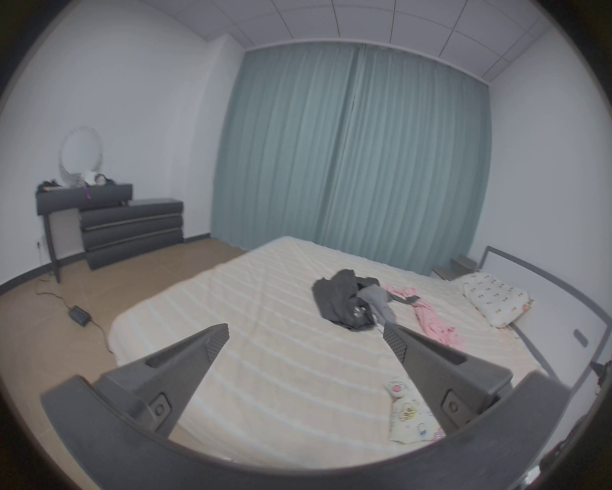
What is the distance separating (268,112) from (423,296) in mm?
2422

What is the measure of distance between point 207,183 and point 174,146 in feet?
2.161

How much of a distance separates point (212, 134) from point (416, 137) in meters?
2.397

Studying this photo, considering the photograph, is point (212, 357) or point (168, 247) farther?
point (168, 247)

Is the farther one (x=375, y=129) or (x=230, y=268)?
(x=375, y=129)

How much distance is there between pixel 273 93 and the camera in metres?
1.575

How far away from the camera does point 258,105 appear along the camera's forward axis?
65.09 inches

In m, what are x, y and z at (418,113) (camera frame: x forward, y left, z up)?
(1.227, -1.197, 1.389)

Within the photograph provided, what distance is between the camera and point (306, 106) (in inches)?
60.34

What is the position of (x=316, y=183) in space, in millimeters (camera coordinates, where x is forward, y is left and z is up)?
(1738, -131, 670)

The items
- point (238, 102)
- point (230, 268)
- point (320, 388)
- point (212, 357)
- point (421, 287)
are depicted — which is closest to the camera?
point (212, 357)

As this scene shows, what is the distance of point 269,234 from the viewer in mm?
2068

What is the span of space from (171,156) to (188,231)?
97.0cm

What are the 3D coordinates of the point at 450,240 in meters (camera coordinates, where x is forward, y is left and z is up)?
(1.494, -1.644, 0.058)

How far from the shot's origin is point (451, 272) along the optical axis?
1.467 m

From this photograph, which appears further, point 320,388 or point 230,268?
point 230,268

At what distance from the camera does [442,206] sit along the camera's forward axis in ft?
4.664

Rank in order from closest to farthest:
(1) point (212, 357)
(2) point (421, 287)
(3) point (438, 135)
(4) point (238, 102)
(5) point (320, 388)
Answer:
(1) point (212, 357)
(5) point (320, 388)
(2) point (421, 287)
(3) point (438, 135)
(4) point (238, 102)

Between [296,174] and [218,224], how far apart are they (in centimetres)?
135.7

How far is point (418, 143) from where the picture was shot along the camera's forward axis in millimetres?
1325

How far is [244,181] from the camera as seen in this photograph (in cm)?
196.1

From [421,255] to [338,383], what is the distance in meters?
1.758

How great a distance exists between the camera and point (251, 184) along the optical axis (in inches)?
76.88
